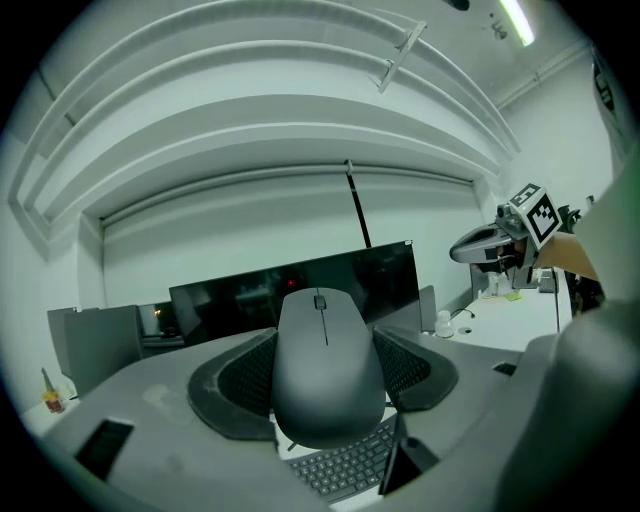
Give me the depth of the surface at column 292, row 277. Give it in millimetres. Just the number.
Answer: 306
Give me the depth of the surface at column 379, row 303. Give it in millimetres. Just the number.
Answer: 354
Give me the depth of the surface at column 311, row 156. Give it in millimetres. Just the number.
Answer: 738
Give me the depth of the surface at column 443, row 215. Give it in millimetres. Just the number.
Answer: 1053
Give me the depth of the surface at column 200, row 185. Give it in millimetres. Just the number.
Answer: 623
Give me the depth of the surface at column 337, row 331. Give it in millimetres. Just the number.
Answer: 97
